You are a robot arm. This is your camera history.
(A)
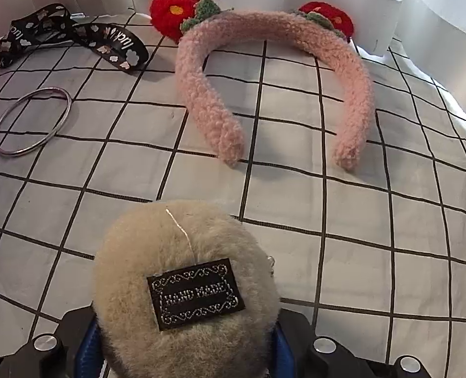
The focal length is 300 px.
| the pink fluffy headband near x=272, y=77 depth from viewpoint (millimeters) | 230 |
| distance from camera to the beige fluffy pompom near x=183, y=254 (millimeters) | 84 |
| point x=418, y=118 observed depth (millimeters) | 224 |
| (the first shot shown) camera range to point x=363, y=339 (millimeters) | 133 |
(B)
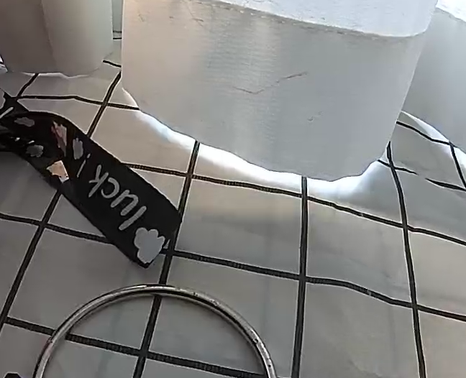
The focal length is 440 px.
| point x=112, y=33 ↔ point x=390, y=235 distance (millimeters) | 168 |
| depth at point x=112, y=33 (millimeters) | 222 |
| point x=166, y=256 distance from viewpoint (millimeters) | 150 |
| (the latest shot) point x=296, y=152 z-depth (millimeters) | 158 |
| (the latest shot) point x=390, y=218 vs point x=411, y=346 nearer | point x=411, y=346 |
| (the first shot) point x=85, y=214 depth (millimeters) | 158 |
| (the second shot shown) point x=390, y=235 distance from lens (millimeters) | 177 |
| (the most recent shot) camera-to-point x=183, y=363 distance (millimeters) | 125 |
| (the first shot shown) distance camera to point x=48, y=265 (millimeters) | 141 |
